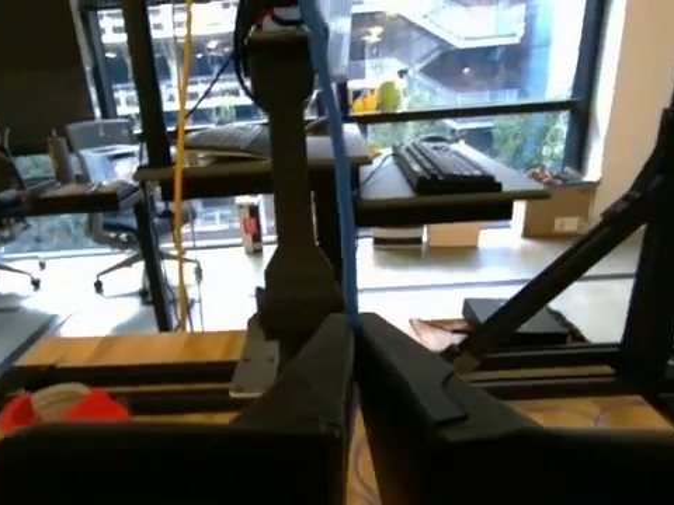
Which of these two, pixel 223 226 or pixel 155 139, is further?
pixel 223 226

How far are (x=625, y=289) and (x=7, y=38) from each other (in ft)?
13.05

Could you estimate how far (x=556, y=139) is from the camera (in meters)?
3.50

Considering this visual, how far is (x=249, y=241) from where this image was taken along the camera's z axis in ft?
10.80

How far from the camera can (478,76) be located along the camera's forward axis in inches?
134.12

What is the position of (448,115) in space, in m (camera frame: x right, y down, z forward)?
(0.816, -1.015, 3.451)

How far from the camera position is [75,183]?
1.80m

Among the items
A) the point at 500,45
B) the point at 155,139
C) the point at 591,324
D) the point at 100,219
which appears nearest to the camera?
the point at 155,139

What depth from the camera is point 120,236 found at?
272.4 cm

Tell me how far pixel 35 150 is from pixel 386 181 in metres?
2.93

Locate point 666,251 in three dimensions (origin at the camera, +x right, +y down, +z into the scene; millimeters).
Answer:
(314, 0, 459)

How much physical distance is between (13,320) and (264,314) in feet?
8.91

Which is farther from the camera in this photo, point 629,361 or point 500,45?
point 500,45

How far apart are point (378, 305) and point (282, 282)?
6.728ft

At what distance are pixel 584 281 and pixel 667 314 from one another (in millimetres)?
2502

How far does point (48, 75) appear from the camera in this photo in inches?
110.68

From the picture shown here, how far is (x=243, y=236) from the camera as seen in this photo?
10.860 ft

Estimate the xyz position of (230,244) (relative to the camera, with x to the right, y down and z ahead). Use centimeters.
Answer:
(-82.5, -5.9, 345.1)

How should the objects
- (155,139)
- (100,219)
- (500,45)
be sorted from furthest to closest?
(500,45) → (100,219) → (155,139)

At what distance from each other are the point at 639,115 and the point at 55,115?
379.3cm

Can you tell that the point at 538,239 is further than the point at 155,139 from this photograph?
Yes

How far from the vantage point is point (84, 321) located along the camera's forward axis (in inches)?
96.21

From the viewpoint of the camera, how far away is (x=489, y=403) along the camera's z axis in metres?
0.06
